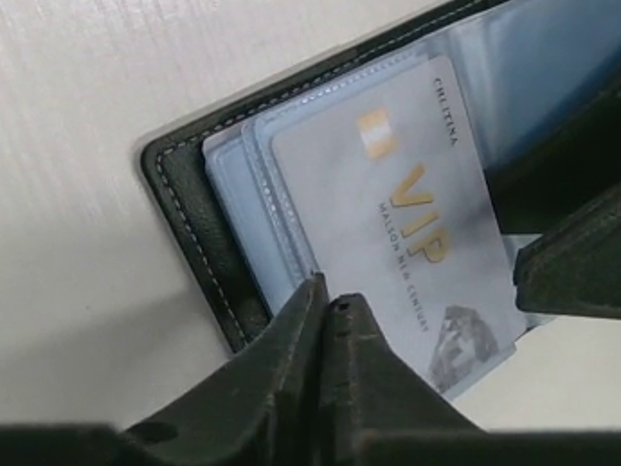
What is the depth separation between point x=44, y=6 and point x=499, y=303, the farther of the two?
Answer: 5.6 cm
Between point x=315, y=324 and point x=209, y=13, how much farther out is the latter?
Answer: 3.4 cm
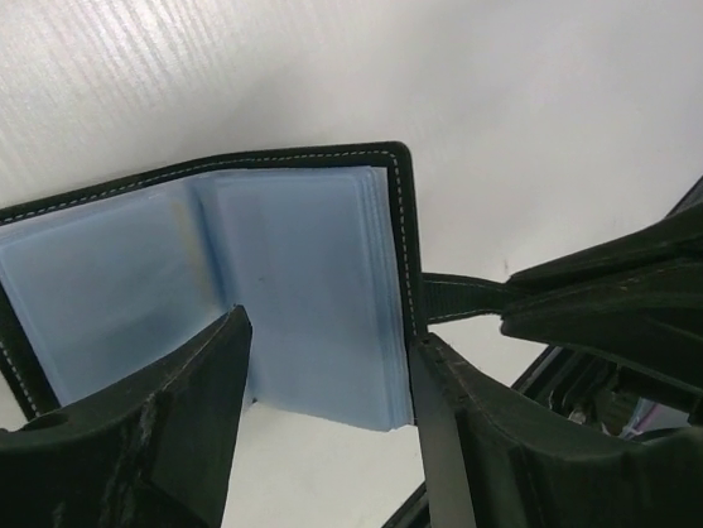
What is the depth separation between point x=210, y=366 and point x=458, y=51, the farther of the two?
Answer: 13.8 cm
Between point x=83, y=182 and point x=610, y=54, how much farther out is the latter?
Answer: 18.3 cm
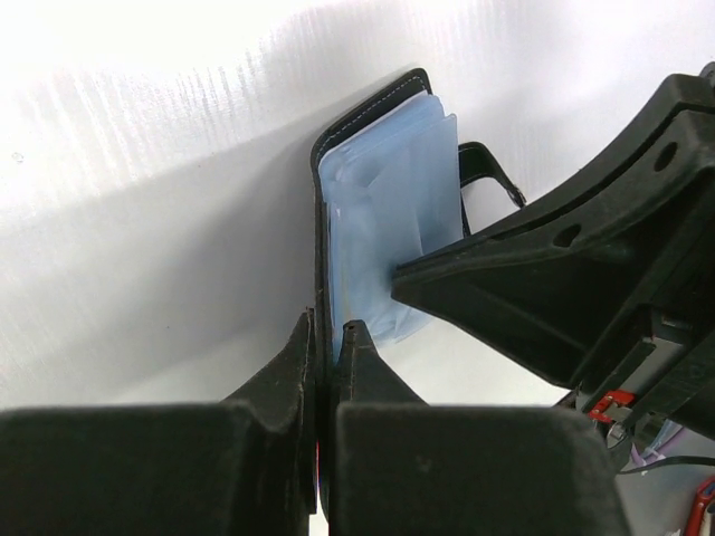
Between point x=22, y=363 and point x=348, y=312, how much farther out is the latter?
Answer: 5.3 cm
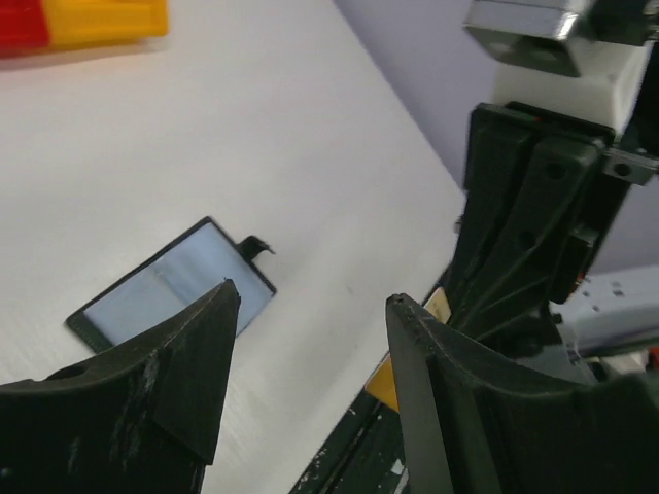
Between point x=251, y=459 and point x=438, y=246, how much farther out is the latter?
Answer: 29.8 cm
